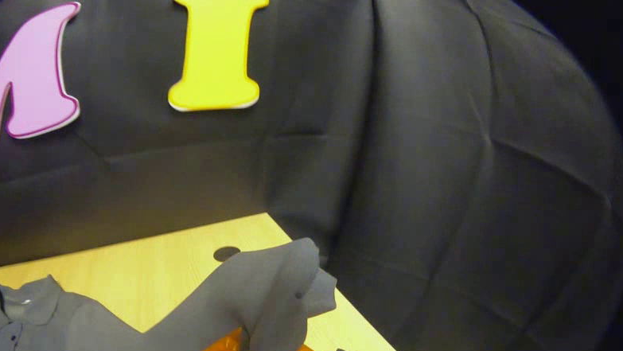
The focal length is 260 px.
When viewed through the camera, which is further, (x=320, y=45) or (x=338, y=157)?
(x=338, y=157)

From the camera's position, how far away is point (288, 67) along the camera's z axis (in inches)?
17.54

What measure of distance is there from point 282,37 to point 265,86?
119 millimetres

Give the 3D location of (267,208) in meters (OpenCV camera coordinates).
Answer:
(-0.104, 0.090, 0.598)

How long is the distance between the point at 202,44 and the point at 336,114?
318 millimetres

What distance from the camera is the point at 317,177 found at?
1.941 ft

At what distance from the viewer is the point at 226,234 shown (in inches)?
19.51

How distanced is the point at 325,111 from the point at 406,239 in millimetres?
341

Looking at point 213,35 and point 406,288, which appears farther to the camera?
point 406,288

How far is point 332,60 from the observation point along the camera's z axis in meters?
0.48

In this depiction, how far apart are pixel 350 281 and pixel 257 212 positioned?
0.985 ft

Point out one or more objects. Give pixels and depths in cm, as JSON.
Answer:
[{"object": "table", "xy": [155, 264], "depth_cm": 37.0}]

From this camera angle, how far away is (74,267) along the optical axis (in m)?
0.31

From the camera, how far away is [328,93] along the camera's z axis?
1.695ft

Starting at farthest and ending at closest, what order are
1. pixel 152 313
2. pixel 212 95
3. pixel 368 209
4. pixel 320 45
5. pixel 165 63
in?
pixel 368 209 > pixel 320 45 > pixel 212 95 > pixel 165 63 > pixel 152 313

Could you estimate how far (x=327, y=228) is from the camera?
626 mm

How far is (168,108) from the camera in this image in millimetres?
365

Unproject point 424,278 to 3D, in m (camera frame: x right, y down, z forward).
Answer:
(0.248, 0.222, 0.453)
